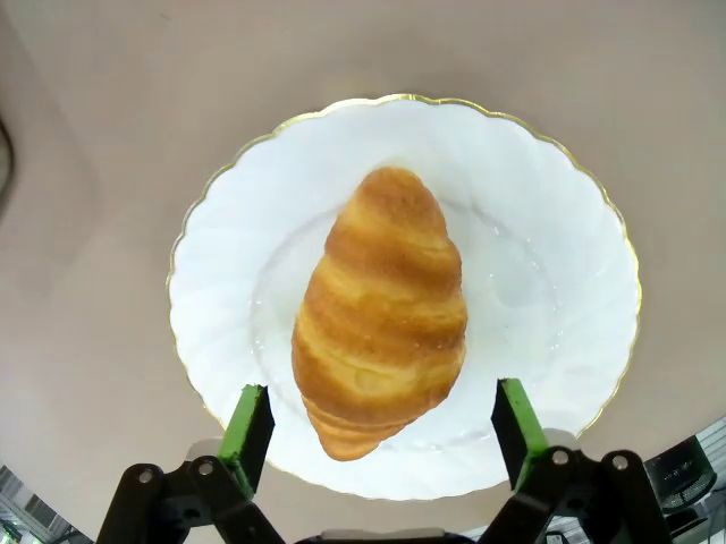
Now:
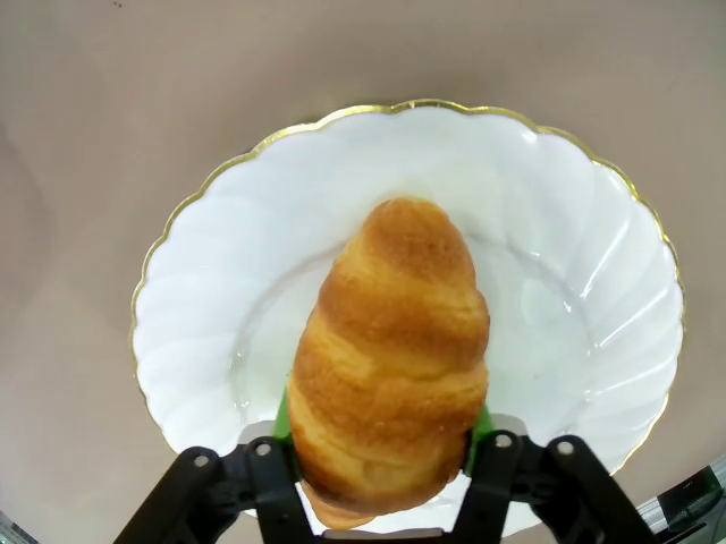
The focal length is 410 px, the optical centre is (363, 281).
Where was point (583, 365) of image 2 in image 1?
[547, 317]
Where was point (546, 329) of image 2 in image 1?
[511, 281]
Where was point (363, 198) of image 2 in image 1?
[357, 170]
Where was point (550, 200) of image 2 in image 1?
[506, 171]
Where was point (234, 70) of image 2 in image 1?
[259, 70]
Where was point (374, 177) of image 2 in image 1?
[366, 153]
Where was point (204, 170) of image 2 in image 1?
[235, 147]
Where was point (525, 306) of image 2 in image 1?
[492, 260]
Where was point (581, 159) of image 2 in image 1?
[528, 139]
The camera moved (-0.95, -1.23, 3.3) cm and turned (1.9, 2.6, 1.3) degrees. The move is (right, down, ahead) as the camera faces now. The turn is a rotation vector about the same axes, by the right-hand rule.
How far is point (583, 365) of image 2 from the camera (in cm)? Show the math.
Same point in image 1: (547, 317)
Lens distortion: too large to triangulate
Estimated depth: about 13.8 cm
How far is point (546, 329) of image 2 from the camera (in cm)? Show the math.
Same point in image 1: (511, 281)
Lens distortion: too large to triangulate
Estimated depth: about 13.2 cm
